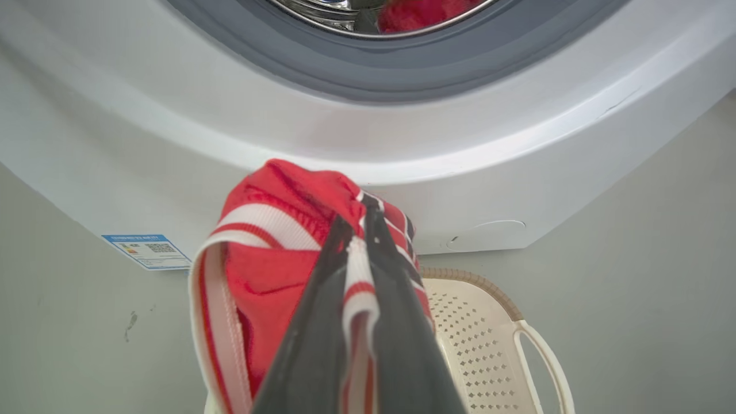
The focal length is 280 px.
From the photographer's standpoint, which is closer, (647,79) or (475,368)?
(647,79)

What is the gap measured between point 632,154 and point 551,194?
86mm

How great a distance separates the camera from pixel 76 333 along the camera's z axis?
0.378 meters

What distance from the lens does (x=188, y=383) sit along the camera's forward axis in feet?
1.186

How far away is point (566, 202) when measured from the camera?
0.357 metres

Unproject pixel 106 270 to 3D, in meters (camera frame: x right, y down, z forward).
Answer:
(-0.403, 0.109, 0.427)

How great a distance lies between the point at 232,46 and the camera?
18.0 cm

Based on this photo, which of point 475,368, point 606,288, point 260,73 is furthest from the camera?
point 606,288

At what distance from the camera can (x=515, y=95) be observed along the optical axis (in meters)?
0.235

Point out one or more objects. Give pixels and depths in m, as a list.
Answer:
- basket [489, 340]: 0.332 m

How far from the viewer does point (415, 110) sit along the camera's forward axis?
0.783 ft

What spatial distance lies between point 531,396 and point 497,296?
9.8cm

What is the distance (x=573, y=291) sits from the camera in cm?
49.0

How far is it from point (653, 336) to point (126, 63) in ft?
2.548

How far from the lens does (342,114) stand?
0.770 feet

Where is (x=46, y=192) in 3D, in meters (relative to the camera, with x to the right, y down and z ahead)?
(-0.292, -0.007, 0.245)

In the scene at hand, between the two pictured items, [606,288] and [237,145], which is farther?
[606,288]

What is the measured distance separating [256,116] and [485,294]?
0.983 ft
